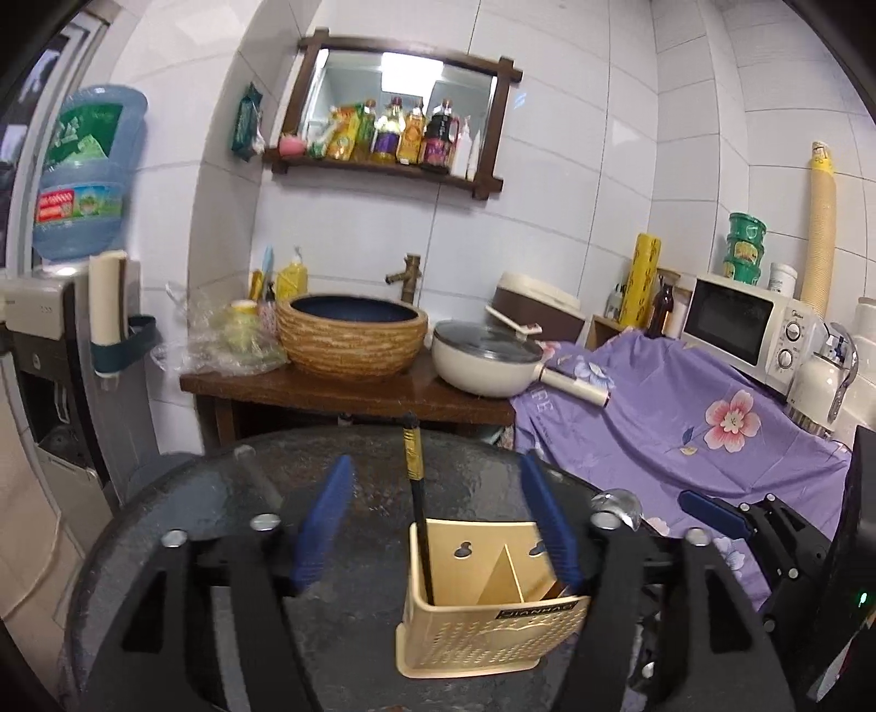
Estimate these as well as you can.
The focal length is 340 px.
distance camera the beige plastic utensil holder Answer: Roughly 15.1 cm from the viewpoint.
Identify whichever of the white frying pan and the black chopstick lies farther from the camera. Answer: Farther: the white frying pan
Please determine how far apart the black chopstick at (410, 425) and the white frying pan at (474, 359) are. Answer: Estimated: 56.1 cm.
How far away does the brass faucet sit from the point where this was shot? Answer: That's 98.5 cm.
